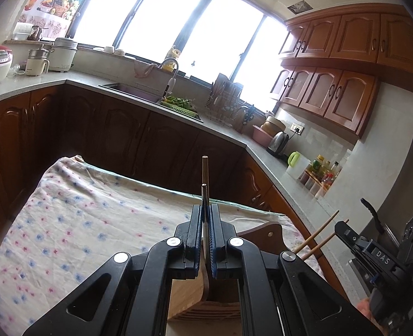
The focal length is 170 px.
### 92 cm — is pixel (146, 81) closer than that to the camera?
No.

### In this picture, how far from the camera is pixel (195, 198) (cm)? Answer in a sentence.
Measured from the camera, pixel (195, 198) is 44.3 cm away.

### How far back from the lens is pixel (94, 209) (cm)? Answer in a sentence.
Seen from the camera, pixel (94, 209) lies at a depth of 27.4 cm.

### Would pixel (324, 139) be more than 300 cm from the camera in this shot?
No.

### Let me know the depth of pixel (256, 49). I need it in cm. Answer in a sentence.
Seen from the camera, pixel (256, 49) lies at a depth of 153.0 cm.

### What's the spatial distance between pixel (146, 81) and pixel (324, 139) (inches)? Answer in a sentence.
A string stretched from pixel (146, 81) to pixel (324, 139) would measure 64.7 in.

